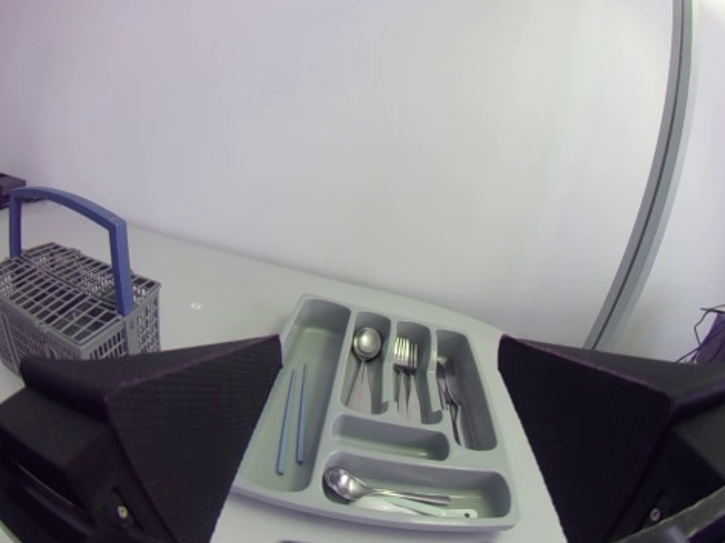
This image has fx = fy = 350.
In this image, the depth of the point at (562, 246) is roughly 77.5 cm.
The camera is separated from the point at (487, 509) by 28.8 cm.
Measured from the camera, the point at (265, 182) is 74.9 cm away.
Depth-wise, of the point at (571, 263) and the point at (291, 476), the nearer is the point at (291, 476).
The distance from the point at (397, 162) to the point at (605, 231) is 57.8 cm.
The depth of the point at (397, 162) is 72.6 cm.
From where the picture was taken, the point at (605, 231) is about 75.4 cm away.
